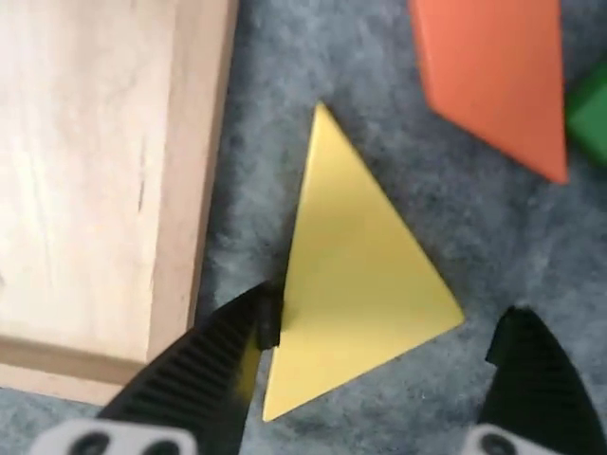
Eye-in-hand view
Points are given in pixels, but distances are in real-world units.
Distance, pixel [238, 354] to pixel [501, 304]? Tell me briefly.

It's about 74 mm.

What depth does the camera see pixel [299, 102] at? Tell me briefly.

100 mm from the camera.

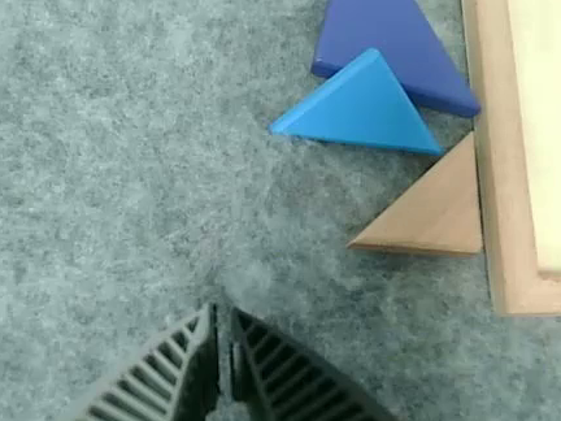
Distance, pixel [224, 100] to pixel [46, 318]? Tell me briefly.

It's about 72 mm.

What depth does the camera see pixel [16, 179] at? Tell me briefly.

149 mm from the camera.

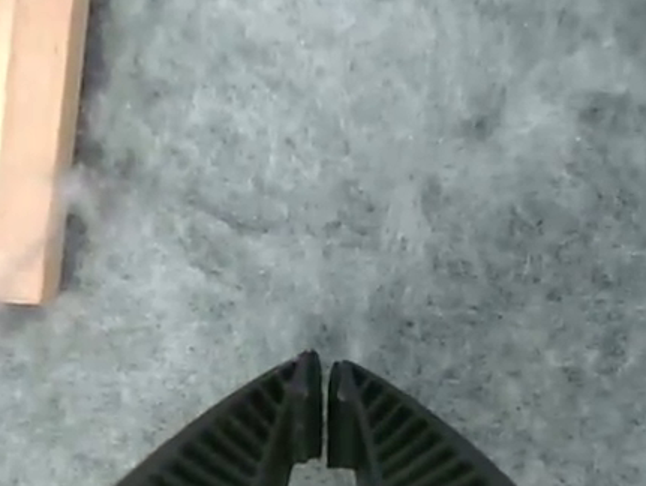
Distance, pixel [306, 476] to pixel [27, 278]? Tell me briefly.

It's about 67 mm.

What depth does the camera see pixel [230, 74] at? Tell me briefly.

140 mm from the camera.

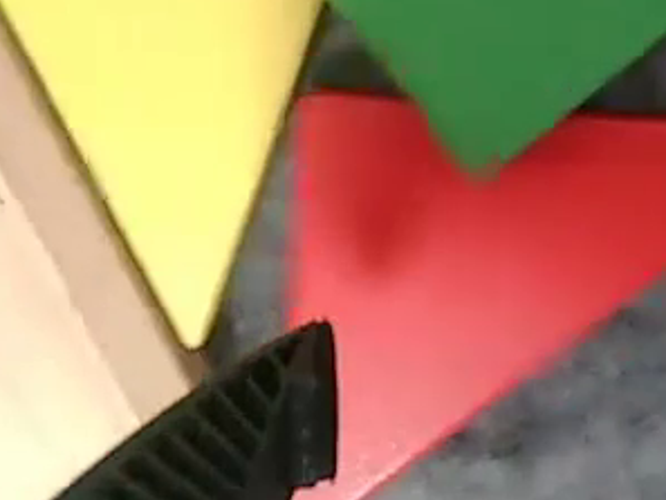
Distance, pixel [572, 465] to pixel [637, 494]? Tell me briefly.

It's about 11 mm.

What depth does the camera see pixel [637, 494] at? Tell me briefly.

150 mm from the camera.

